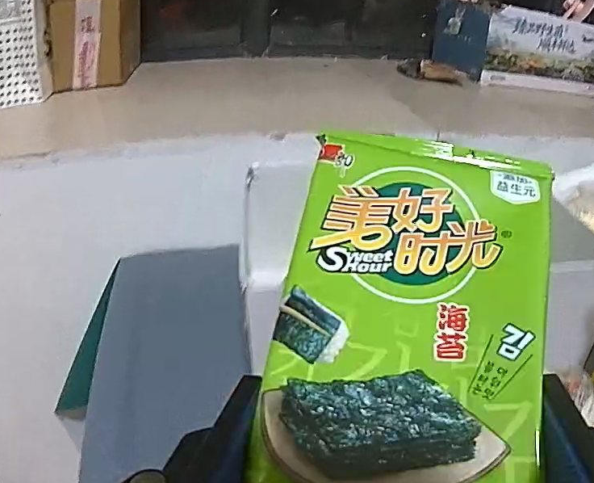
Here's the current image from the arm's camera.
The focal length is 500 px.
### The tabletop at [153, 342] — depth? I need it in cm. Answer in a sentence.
The tabletop at [153, 342] lies at roughly 43.3 cm from the camera.

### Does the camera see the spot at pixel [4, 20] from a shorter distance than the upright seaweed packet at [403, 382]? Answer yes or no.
no

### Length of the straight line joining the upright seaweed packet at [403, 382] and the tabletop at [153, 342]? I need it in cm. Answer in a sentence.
A straight line from the upright seaweed packet at [403, 382] to the tabletop at [153, 342] would be 36.3 cm long.

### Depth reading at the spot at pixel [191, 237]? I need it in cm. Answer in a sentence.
Measured from the camera, the spot at pixel [191, 237] is 57.2 cm away.

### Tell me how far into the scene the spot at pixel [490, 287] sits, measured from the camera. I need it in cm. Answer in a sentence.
In camera coordinates, the spot at pixel [490, 287] has a depth of 12.2 cm.

